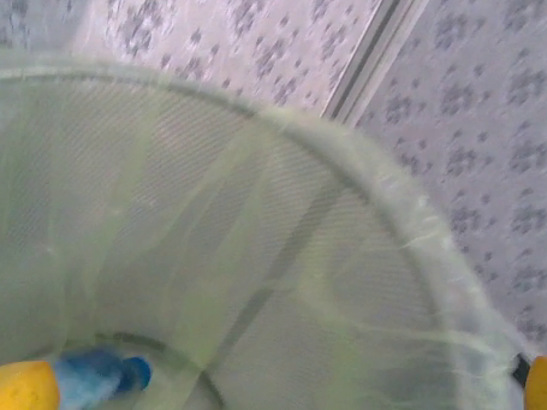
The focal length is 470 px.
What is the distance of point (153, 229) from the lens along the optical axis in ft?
1.023

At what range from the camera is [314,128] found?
0.251 meters

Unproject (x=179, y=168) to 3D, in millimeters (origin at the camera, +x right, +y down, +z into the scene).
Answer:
(-55, -21, 278)

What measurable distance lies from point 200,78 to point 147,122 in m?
0.219

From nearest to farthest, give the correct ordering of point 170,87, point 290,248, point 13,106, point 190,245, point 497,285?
point 13,106
point 170,87
point 290,248
point 190,245
point 497,285

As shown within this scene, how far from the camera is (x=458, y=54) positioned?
59.0 cm

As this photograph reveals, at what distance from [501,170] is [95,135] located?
528mm

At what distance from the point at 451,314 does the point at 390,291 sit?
34mm

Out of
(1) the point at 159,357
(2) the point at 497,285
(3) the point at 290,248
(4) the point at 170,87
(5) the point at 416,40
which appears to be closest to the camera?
(4) the point at 170,87

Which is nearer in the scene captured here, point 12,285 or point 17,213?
point 17,213

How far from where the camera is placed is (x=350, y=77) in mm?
678

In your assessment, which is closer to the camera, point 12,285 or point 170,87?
point 170,87

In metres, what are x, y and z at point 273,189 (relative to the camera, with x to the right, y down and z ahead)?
(0.000, -0.009, 0.273)

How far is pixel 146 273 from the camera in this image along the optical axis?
343 mm

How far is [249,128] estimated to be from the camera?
0.258 m

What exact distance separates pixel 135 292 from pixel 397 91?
476mm

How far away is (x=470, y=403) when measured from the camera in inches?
6.93

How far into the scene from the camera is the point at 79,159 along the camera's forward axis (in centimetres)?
25.9

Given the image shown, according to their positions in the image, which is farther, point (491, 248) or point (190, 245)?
point (491, 248)

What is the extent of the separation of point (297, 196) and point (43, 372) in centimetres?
18.9

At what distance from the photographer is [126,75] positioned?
239 millimetres

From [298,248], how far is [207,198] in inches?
2.50

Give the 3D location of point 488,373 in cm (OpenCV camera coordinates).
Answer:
(8.6, 6.8, 18.6)
